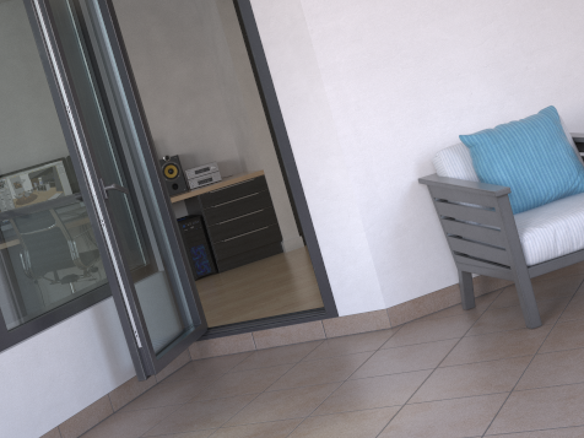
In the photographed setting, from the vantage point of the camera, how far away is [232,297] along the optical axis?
26.1ft

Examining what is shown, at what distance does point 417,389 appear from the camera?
4135 mm

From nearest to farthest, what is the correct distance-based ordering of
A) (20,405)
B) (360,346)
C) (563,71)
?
(20,405), (360,346), (563,71)

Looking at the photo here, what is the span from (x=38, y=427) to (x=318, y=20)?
223 cm

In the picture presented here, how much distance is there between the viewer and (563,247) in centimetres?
455

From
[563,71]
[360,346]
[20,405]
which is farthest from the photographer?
[563,71]

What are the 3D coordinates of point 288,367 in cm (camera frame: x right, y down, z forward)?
(-2, 68, 501)

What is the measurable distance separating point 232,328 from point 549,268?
1768 millimetres

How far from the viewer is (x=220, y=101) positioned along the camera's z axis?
391 inches

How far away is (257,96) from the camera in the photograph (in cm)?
943

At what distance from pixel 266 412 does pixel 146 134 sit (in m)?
1.77

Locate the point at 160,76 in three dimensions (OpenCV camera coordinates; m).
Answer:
(-1.19, -1.28, 9.74)

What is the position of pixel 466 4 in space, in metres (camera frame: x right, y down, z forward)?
(0.84, -1.04, 5.33)

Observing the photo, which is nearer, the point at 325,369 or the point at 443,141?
the point at 325,369

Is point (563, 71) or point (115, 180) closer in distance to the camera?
point (115, 180)

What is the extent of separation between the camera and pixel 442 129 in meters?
5.29

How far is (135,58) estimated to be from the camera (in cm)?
967

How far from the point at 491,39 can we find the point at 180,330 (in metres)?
2.10

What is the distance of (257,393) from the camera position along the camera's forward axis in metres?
4.71

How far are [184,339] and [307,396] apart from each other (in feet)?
3.54

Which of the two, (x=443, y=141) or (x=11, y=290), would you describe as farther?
(x=443, y=141)

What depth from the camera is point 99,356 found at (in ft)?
16.6

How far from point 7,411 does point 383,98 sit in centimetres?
224
